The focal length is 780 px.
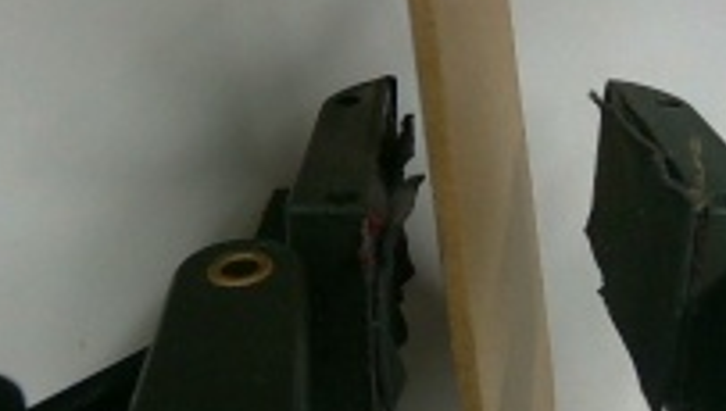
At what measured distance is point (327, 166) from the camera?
3.32 inches

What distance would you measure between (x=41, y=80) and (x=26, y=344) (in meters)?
0.06

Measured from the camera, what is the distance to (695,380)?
0.261 feet

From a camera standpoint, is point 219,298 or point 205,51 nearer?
point 219,298

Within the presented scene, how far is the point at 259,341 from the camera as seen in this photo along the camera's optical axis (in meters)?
0.07

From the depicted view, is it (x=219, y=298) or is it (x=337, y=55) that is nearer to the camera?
(x=219, y=298)

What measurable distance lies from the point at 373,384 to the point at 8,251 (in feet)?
0.33

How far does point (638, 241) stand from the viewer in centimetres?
8.7

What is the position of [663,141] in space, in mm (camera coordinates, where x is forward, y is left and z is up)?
(86, -34, 7)

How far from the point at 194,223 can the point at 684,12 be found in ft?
0.39

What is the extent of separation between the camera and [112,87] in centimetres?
16.6

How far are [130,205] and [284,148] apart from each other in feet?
0.10

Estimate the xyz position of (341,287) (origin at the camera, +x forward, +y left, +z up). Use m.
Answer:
(0.078, 0.002, -0.008)

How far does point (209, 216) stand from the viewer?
0.16 metres

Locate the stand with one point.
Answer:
(459, 51)

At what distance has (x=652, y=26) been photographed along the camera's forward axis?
17.0 cm

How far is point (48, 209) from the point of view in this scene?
0.515 feet
